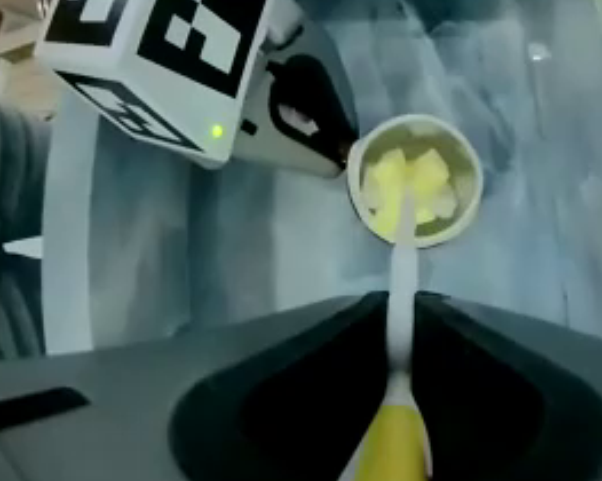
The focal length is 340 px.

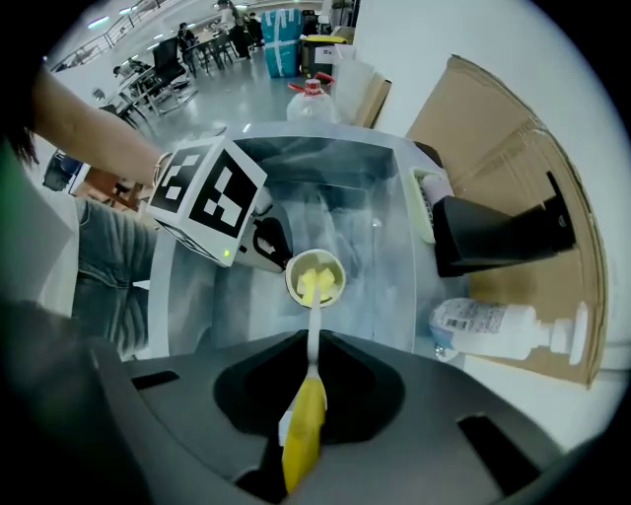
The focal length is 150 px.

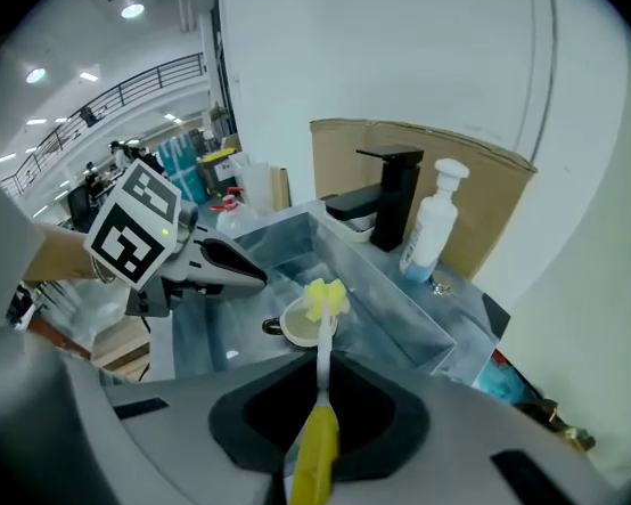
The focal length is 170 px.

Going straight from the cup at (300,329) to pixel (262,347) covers 0.101 metres.
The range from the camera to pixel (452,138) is 0.194 metres.
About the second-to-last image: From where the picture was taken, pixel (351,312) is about 0.290 metres away.
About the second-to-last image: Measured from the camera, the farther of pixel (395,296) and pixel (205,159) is pixel (395,296).
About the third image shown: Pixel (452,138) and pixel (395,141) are 0.118 metres apart.
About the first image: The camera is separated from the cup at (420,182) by 0.202 metres.
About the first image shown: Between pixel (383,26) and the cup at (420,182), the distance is 0.195 metres.
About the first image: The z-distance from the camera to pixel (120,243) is 0.257 metres.
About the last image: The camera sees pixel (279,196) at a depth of 1.047 metres.
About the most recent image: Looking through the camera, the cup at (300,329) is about 0.279 metres away.
